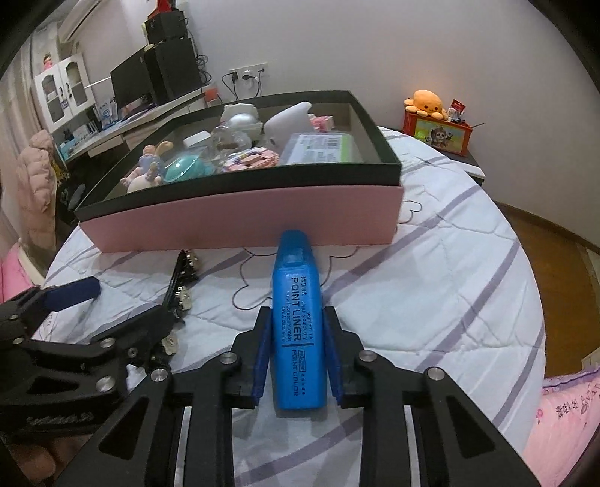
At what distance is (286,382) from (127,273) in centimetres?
15.9

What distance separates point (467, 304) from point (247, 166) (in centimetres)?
19.5

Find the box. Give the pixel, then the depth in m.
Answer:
[240,195], 0.126 m

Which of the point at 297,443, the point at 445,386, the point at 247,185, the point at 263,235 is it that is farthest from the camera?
the point at 263,235

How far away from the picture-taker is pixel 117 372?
0.209 feet

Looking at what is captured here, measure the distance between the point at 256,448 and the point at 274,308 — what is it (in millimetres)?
72

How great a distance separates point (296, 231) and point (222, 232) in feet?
0.164

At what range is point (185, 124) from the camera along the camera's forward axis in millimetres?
291

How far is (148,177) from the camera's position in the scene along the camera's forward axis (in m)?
0.177

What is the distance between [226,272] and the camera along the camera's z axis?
149 millimetres

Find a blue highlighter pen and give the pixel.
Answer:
(298, 337)

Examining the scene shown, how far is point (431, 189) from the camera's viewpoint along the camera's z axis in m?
0.178

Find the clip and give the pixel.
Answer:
(180, 285)

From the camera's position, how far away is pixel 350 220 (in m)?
0.134

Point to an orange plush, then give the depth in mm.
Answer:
(428, 99), 705 mm

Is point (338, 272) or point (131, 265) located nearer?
point (338, 272)

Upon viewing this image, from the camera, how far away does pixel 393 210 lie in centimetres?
12.5

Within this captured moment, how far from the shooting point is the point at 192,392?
61mm

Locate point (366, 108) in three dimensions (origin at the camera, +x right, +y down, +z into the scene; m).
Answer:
(0.372, -0.787, 0.998)

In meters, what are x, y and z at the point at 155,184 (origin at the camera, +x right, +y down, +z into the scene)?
(-0.135, -0.070, 0.186)

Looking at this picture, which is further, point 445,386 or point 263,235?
point 263,235
